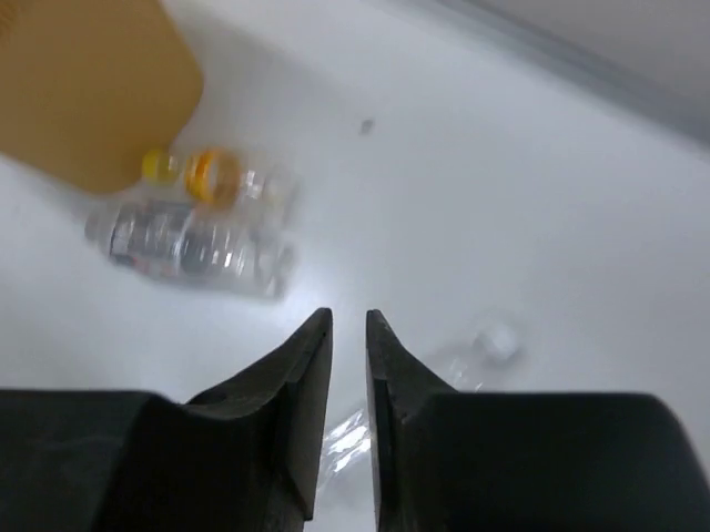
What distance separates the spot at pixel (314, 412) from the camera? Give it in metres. Approx. 0.101 metres.
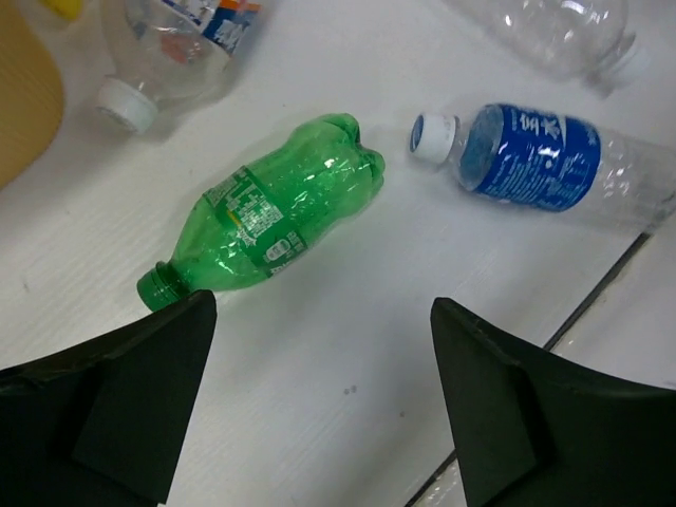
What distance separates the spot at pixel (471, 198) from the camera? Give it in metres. Approx. 0.307 metres.
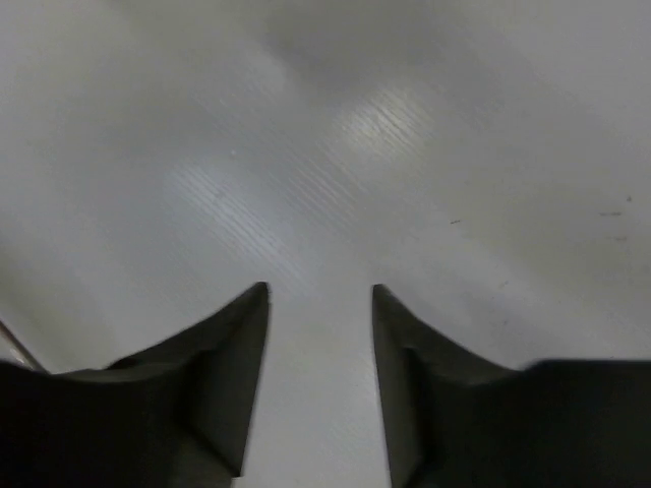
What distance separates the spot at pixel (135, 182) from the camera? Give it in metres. Approx. 0.300 metres.
